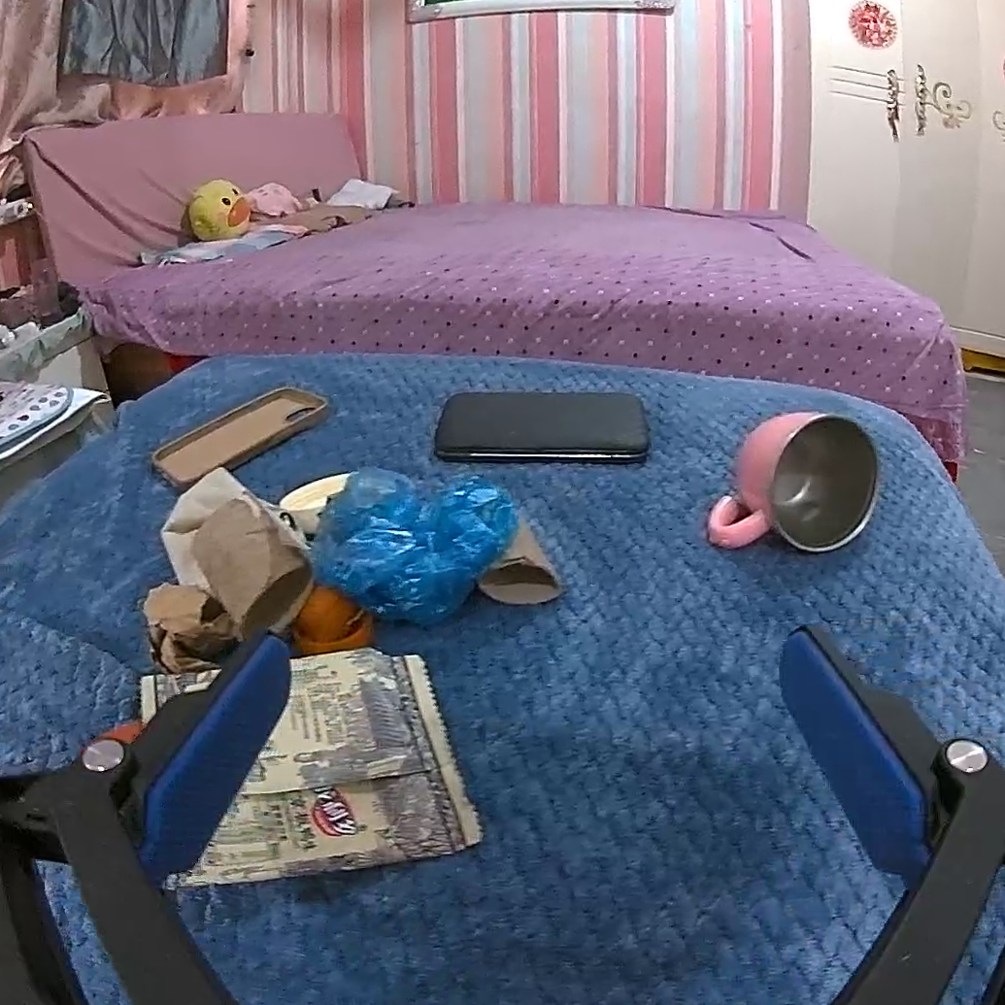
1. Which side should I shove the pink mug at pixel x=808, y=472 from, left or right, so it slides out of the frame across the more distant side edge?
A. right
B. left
A. right
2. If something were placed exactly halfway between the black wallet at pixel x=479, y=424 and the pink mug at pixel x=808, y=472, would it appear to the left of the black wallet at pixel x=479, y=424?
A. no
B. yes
A. no
